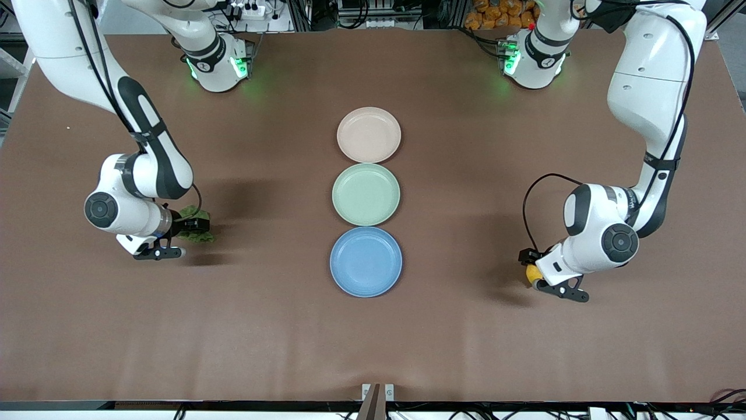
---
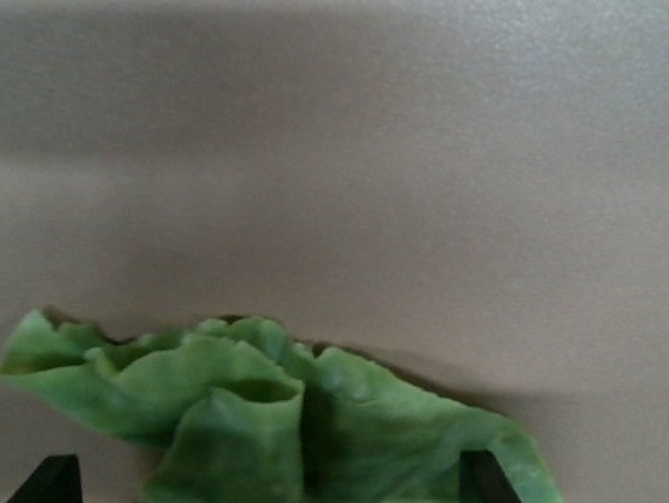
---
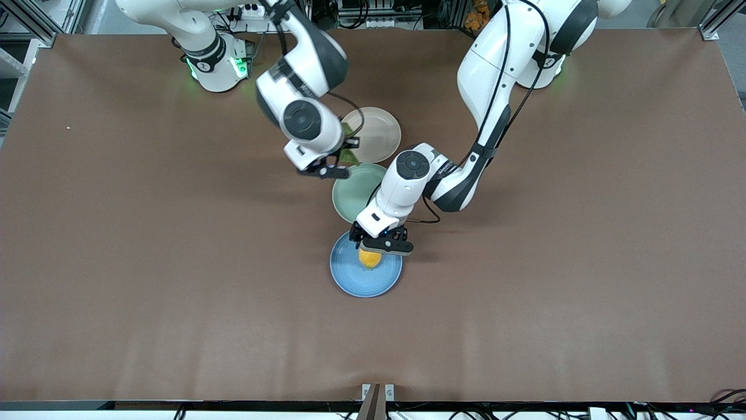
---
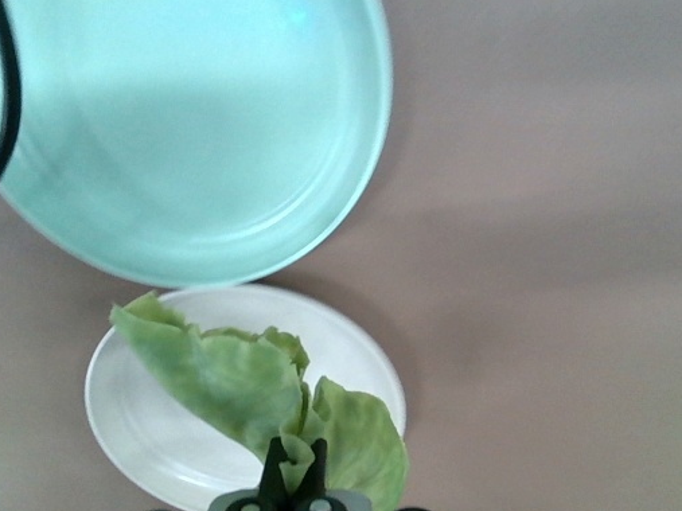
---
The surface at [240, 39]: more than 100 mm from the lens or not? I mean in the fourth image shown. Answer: Yes.
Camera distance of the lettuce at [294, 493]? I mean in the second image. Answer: 149 mm.
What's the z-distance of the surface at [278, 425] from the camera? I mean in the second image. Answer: 141 mm.
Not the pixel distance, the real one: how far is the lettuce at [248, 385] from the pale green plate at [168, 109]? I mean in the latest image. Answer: 158 mm.
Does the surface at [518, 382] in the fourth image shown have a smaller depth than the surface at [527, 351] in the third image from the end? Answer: No.
